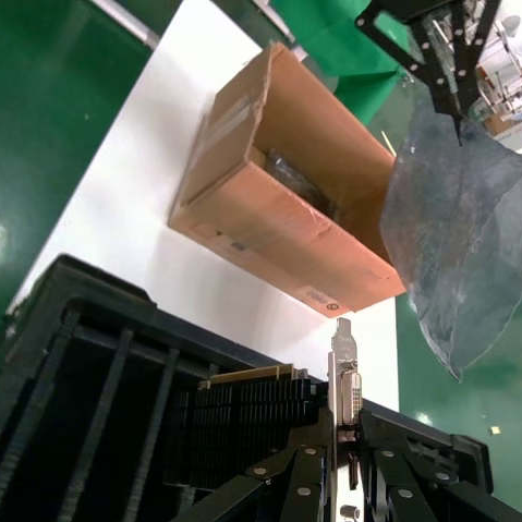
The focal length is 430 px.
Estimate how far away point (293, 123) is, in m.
0.680
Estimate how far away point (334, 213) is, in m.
0.807
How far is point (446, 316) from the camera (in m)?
0.293
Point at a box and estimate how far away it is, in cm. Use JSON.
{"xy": [327, 262], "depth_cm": 57.9}
